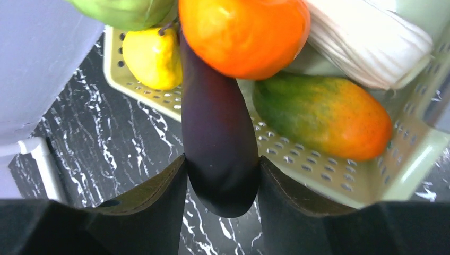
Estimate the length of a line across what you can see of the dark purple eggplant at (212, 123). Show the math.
Real size ≈ 4.2 cm
Endpoints: (182, 127), (250, 118)
Size in pixels = sqrt((250 - 182)^2 + (127 - 118)^2) = 69 px
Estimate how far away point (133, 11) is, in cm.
16.6
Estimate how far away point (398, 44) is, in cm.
14.8
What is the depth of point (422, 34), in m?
0.145
